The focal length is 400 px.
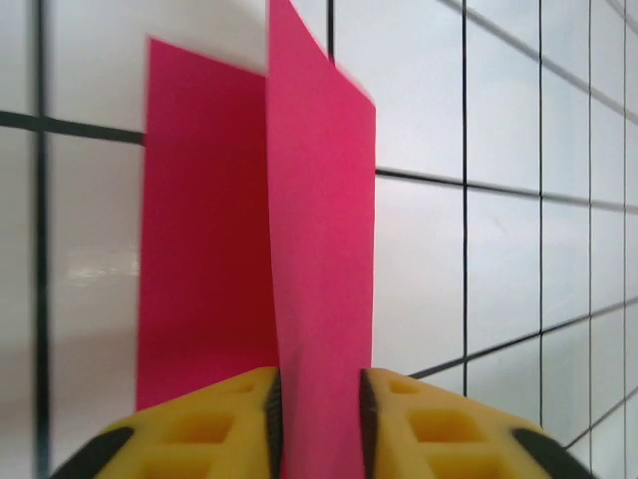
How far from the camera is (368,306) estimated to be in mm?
176

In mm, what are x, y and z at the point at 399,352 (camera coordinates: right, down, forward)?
(40, 54, 191)

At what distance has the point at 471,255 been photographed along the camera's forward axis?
9.03 inches

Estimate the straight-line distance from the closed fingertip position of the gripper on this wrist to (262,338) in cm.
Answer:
5.5

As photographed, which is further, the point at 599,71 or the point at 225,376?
the point at 599,71

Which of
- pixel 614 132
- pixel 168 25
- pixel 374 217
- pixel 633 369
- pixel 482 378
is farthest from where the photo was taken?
pixel 633 369

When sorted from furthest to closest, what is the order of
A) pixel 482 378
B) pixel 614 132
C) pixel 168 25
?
pixel 614 132, pixel 482 378, pixel 168 25

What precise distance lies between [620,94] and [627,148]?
0.187 ft

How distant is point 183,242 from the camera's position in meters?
0.127

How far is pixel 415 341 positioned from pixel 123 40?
6.84 inches

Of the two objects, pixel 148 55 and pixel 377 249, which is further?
pixel 377 249

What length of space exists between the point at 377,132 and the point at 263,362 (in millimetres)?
112

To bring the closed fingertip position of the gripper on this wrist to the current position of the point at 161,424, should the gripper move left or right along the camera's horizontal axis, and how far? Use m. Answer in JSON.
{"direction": "left", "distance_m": 0.028}

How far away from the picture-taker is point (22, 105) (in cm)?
10.1

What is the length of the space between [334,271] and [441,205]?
89 millimetres

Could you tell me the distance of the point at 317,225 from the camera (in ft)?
0.478

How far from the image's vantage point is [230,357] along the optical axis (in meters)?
0.137

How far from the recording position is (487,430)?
0.064 m

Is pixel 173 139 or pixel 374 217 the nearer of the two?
pixel 173 139

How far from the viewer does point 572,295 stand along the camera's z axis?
0.325 metres

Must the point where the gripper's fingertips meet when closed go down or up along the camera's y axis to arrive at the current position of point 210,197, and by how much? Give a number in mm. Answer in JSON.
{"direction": "up", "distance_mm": 49}

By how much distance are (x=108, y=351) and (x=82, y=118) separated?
6.7cm

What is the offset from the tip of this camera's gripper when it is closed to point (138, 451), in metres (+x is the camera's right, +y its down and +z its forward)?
(-0.029, -0.002, -0.034)

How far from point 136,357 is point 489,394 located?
21.3 centimetres

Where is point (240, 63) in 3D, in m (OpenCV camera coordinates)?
(-0.027, -0.063, 0.139)

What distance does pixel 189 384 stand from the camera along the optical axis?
0.128 meters

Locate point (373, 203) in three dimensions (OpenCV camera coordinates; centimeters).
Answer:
(2.5, -1.8, 17.9)
